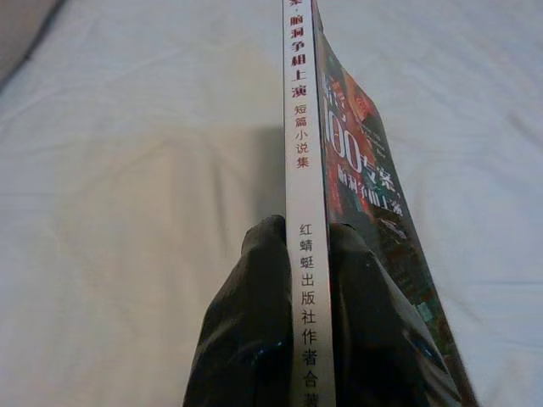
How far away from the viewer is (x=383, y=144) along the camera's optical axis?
0.23 meters

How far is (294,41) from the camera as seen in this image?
0.12 metres

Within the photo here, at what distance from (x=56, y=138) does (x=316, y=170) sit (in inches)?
8.94

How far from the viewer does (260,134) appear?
0.25 m

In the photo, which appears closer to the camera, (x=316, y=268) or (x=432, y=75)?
(x=316, y=268)

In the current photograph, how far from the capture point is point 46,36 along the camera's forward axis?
0.32m

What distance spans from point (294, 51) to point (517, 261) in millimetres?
181

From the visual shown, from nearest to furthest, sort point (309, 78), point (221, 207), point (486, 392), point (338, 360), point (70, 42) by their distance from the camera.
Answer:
1. point (338, 360)
2. point (309, 78)
3. point (486, 392)
4. point (221, 207)
5. point (70, 42)

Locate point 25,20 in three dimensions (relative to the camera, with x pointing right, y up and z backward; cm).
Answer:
(-22.0, 16.3, -30.6)

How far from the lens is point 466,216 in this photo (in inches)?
8.55

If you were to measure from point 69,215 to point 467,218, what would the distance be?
24.3 centimetres

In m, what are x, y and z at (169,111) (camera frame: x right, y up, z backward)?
(-0.079, 0.071, -0.263)

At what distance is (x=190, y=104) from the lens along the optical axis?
27.0 centimetres

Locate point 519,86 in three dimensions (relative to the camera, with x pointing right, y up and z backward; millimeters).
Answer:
(226, 109, -315)

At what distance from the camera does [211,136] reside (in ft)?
0.82

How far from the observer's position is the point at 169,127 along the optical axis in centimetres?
25.2

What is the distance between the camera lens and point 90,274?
0.603 ft

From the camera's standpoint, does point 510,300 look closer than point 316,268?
No

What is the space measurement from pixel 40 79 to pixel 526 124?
1.309 feet

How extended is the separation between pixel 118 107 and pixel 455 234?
0.25m

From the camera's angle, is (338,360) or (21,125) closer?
(338,360)

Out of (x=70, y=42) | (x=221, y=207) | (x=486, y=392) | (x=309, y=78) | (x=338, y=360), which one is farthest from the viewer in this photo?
(x=70, y=42)
